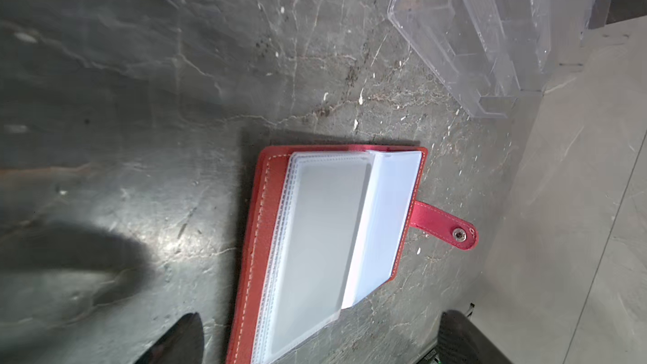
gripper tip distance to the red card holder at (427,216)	6.8 in
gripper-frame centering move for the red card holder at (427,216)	3.4 in right, 2.4 in down
